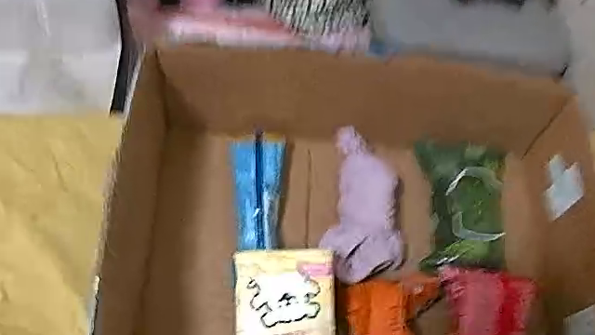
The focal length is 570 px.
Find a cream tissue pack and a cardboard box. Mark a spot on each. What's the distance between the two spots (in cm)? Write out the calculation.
Cream tissue pack: at (283, 325), depth: about 34.2 cm
Cardboard box: at (149, 241), depth: about 41.1 cm
Gap in the image plane: about 10.6 cm
Depth gap = 41.1 - 34.2 = 6.9 cm
Straight-line distance = sqrt(gap in the image plane^2 + depth gap^2) = sqrt(10.6^2 + 6.9^2) = 12.6 cm
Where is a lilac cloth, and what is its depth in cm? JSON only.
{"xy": [366, 213], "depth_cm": 40.2}
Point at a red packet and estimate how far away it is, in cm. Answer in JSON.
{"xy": [482, 334], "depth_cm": 35.7}
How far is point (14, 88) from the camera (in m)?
0.859
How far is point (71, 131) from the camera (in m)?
0.470
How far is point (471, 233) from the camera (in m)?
0.383
